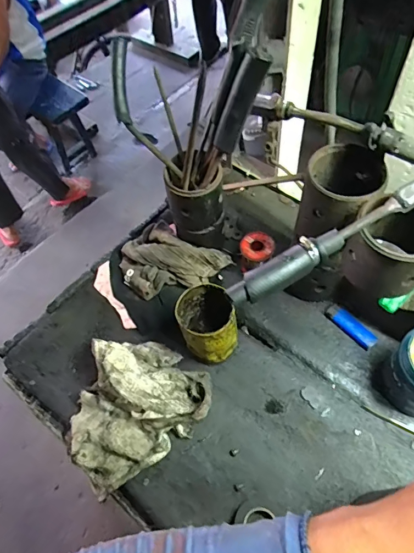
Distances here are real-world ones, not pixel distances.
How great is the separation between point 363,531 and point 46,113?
2.175 meters

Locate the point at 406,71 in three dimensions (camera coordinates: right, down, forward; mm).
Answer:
(305, -313, 635)

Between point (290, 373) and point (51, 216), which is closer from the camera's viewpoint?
point (290, 373)

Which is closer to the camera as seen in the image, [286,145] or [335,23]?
[335,23]

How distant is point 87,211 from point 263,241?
154.5 cm

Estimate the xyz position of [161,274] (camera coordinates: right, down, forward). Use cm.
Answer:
(-7.2, -0.3, 65.6)

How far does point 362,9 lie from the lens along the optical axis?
5.690ft

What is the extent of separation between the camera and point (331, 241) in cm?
40.5

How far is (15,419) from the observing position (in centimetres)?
135.8

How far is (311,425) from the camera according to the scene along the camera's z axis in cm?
54.9

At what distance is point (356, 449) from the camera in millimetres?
527

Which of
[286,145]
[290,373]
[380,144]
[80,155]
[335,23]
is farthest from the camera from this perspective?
[80,155]

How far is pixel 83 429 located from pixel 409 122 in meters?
0.692

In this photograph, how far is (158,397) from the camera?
0.528m

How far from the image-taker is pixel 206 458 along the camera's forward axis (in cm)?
54.2

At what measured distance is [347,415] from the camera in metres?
0.551

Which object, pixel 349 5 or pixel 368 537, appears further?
pixel 349 5

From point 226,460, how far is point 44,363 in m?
0.303

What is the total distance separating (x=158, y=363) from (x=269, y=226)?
32.4cm

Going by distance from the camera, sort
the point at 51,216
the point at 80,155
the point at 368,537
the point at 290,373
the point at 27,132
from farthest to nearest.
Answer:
1. the point at 80,155
2. the point at 51,216
3. the point at 27,132
4. the point at 290,373
5. the point at 368,537

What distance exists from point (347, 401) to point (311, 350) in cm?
8.3

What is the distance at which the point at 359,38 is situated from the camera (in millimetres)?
1825

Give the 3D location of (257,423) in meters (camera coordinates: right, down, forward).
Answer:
(0.069, 0.199, 0.560)
